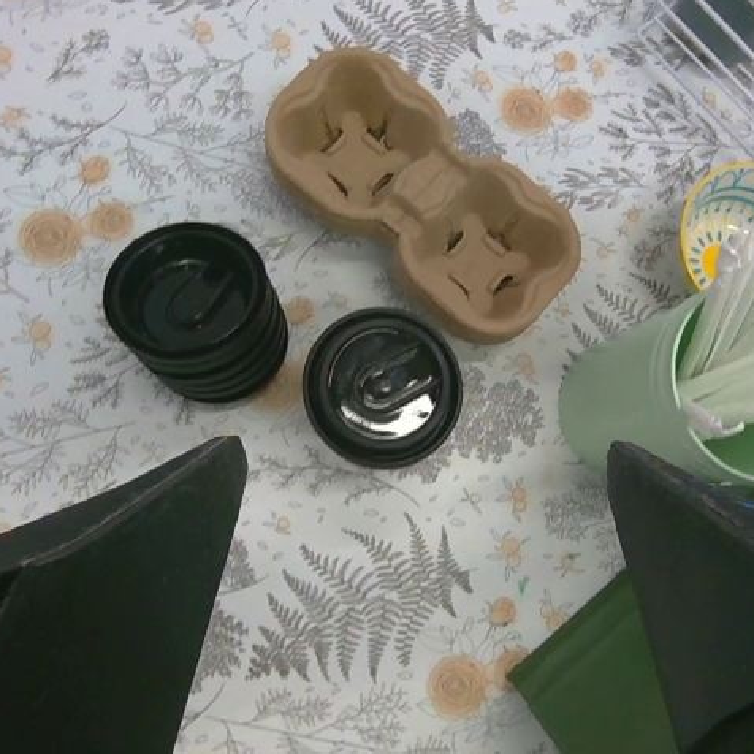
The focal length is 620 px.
To line up with the gripper, the cup should be shifted sideways, as seen in the image, to the left.
To reach the round black lid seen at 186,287, the small patterned bowl seen at 735,192 would have to move horizontally in the image, toward the left.
Along the image's vertical axis, the small patterned bowl seen at 735,192 is displaced from the cup in this direction: up.
